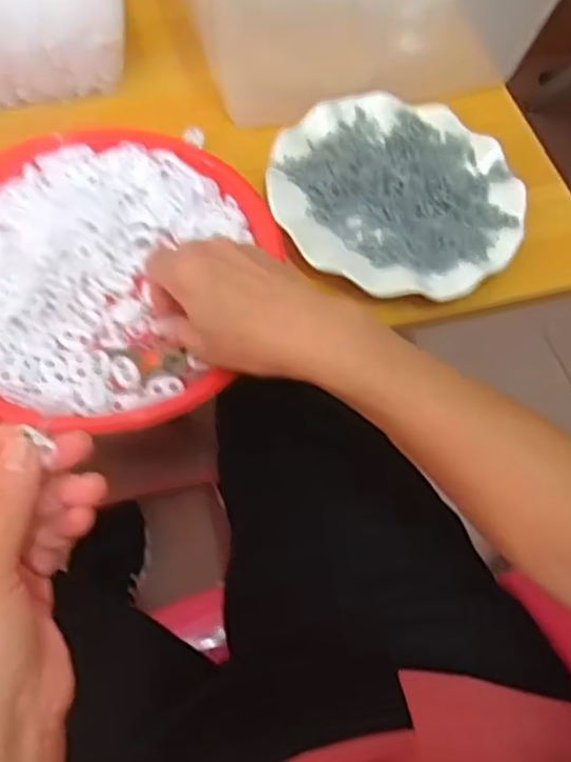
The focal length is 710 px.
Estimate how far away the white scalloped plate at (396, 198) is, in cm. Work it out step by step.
Endpoints: (267, 198), (527, 198)
Physical span ≈ 19.3 cm
Span in pixels = 527 - 267 = 260 px
Depth = focal length * physical span / span in pixels = 710 * 19.3 / 260 = 52.7 cm
